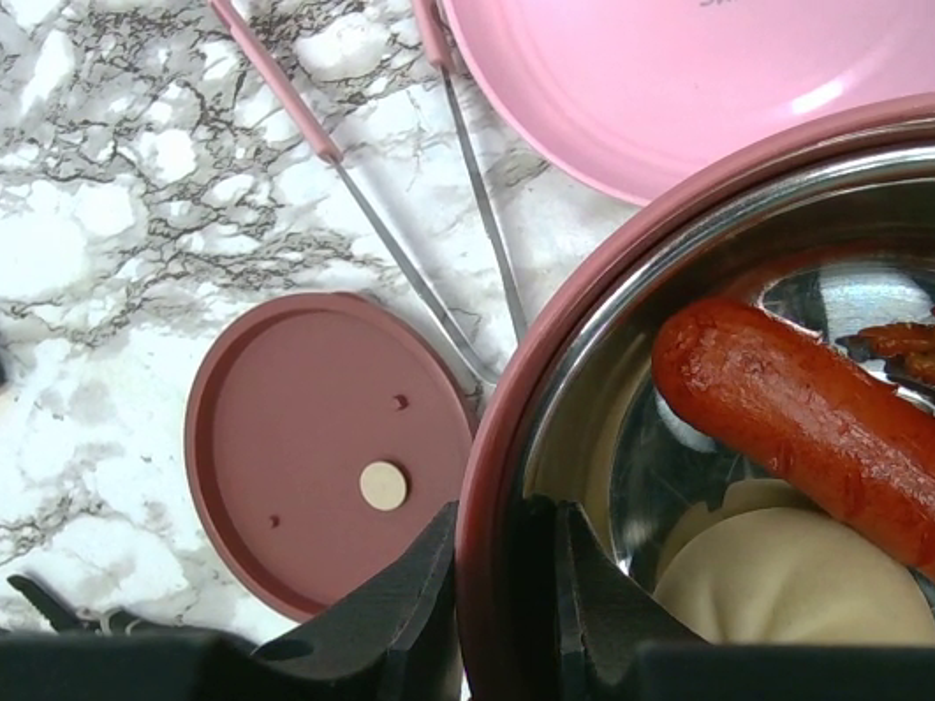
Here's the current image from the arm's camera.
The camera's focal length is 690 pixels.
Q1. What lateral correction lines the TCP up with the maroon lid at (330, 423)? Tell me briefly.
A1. 85 millimeters left, roughly.

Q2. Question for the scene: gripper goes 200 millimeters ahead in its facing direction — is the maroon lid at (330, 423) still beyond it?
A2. No

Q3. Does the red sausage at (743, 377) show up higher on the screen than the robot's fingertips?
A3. Yes.

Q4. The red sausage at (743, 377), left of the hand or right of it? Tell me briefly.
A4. Right, that's it.

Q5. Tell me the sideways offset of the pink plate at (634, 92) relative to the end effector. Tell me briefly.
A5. 38 millimeters right or so.

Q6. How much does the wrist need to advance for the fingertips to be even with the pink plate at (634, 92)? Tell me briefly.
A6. The pink plate at (634, 92): 164 millimeters.

